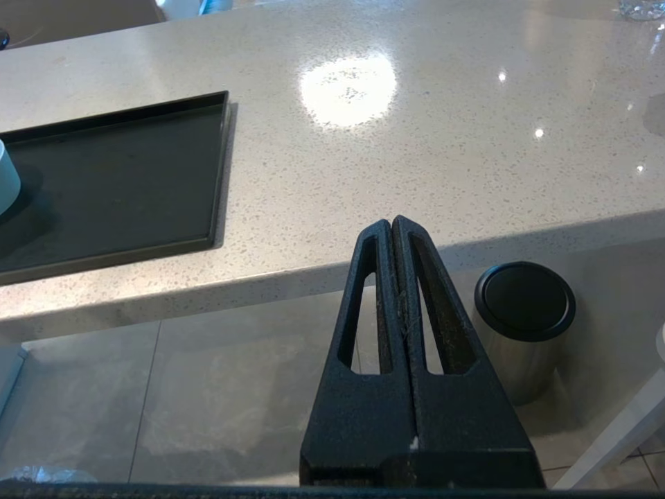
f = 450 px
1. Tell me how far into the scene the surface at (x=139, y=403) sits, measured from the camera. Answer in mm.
1207
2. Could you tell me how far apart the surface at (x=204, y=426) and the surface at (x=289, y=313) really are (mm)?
370
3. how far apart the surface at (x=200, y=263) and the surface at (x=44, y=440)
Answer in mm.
1125
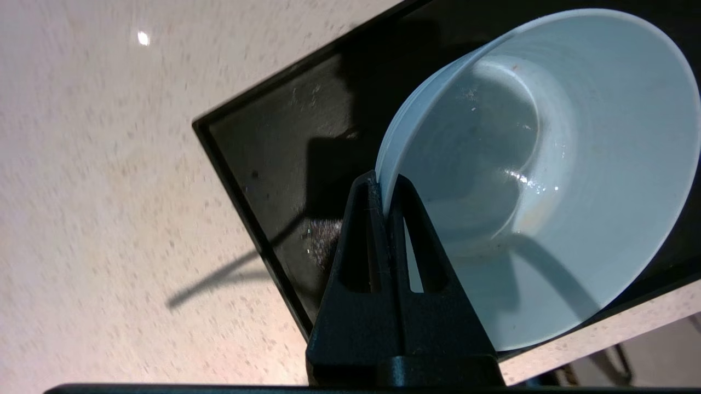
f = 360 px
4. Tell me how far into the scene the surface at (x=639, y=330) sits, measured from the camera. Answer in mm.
242
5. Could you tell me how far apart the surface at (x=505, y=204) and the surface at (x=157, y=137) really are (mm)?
250
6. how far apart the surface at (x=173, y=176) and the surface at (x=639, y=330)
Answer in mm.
353
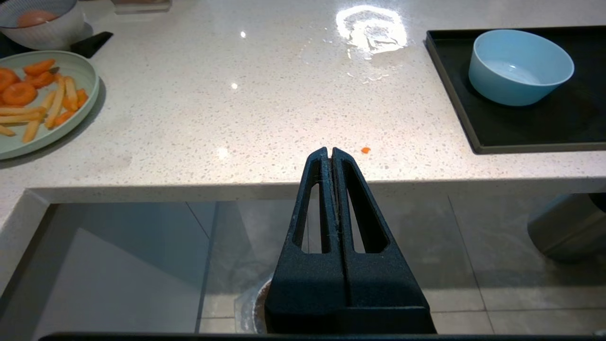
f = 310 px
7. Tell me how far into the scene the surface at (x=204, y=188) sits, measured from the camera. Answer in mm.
348
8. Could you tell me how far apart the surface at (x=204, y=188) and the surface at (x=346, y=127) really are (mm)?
190
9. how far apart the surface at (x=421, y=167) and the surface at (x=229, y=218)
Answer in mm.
966
